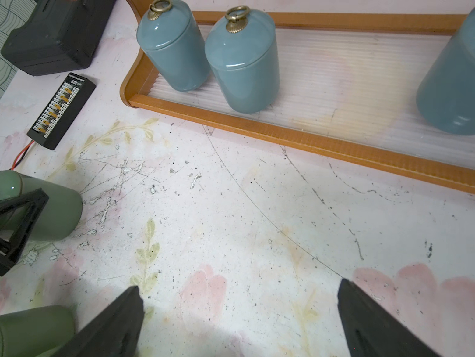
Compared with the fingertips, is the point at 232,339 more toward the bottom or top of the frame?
The point at 232,339 is closer to the bottom edge than the fingertips.
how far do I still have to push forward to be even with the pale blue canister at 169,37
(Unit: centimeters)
The pale blue canister at 169,37 is 21.7 cm ahead.
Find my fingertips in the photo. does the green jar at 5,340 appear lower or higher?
In the photo, the green jar at 5,340 appears lower than the fingertips.
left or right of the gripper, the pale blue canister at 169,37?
Should be left.
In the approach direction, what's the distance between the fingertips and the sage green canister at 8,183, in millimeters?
About 157 mm along the axis.
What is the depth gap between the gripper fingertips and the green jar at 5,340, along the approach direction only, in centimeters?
4.9 cm more.
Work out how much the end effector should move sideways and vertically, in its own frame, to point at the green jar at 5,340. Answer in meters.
The gripper should go 0.229 m left and 0.132 m down.
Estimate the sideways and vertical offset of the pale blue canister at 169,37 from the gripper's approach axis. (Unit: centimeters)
You'd move 8.3 cm left and 11.9 cm up.
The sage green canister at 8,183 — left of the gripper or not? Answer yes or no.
yes
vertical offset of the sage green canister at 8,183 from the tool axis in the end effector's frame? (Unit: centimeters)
It's 2.9 cm down.
